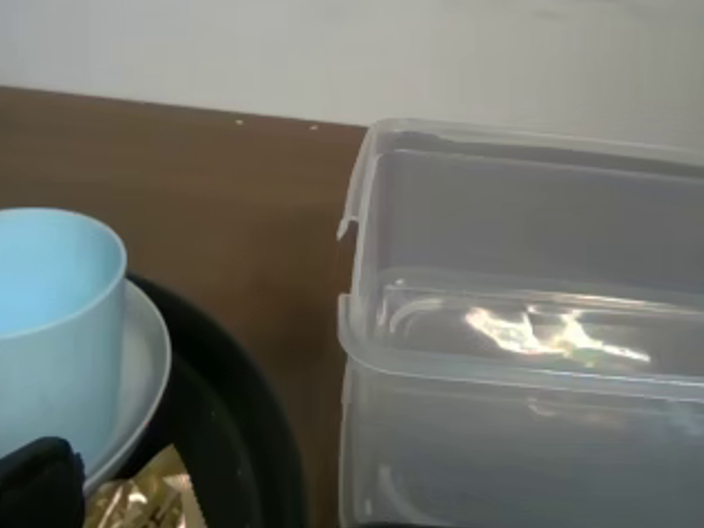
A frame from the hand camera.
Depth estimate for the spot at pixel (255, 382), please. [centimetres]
Its depth is about 33.0cm.
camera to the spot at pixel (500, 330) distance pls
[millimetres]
394mm from the camera.
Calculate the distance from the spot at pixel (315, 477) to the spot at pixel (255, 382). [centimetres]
~5.0cm
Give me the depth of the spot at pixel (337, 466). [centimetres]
31.6cm from the camera.
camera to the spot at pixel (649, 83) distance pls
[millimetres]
Its depth is about 574mm.
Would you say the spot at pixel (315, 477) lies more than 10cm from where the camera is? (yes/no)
yes
